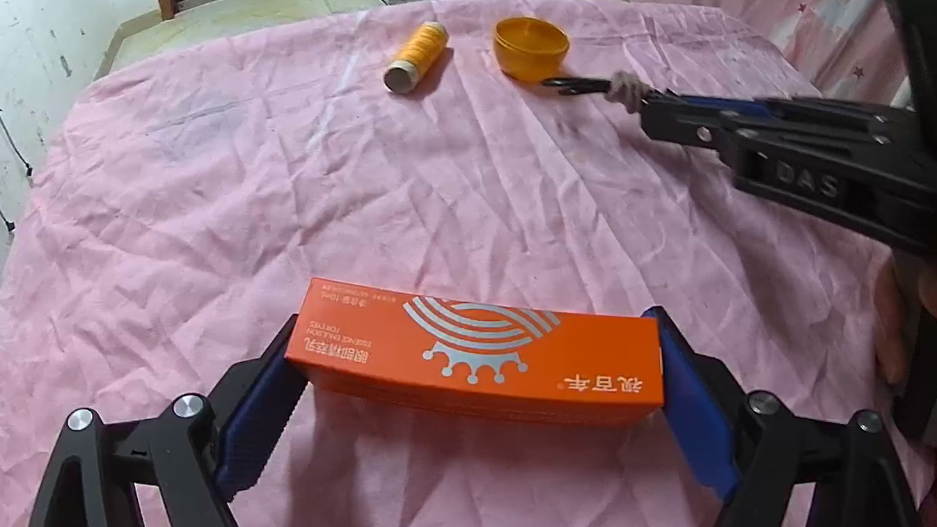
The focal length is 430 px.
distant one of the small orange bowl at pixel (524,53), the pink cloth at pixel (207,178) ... The small orange bowl
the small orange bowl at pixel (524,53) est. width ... 0.038 meters
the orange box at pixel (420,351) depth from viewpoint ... 0.094 meters
